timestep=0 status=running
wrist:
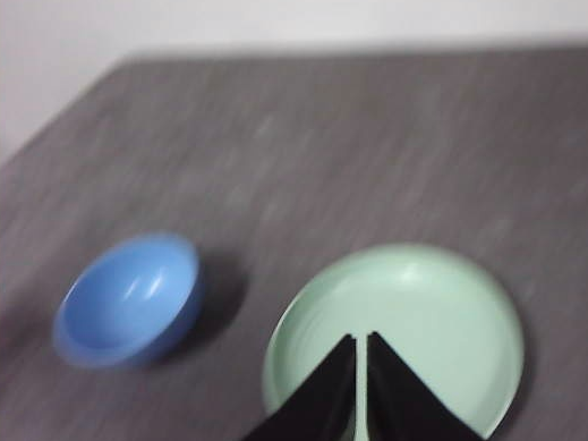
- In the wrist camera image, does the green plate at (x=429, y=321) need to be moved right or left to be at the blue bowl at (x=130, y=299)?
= left
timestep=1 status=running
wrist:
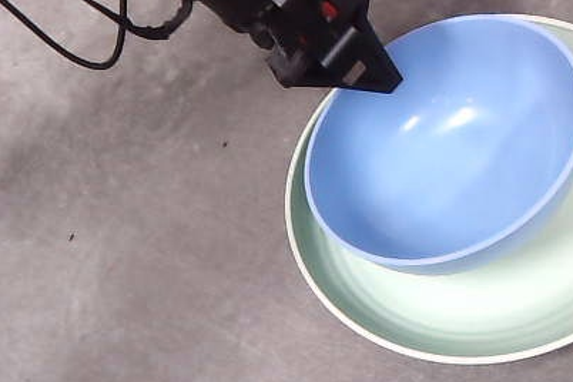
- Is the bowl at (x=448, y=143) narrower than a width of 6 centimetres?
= no
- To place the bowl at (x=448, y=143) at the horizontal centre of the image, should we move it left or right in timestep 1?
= left
